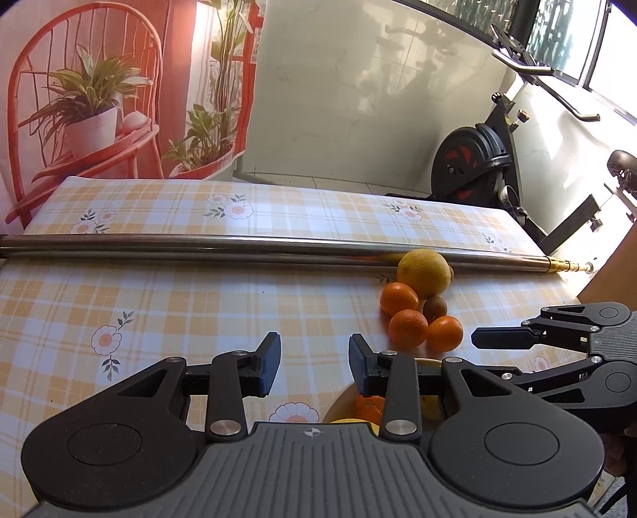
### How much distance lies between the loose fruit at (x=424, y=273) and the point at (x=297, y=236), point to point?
15.7 cm

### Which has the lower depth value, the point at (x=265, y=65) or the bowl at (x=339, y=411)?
the bowl at (x=339, y=411)

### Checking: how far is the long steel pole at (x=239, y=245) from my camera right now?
29.2 cm

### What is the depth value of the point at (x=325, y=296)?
30.0 cm

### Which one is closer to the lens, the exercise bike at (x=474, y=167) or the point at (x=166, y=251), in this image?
the point at (x=166, y=251)

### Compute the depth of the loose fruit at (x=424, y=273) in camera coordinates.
29.1 cm

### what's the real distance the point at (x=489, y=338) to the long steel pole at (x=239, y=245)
24.4 cm

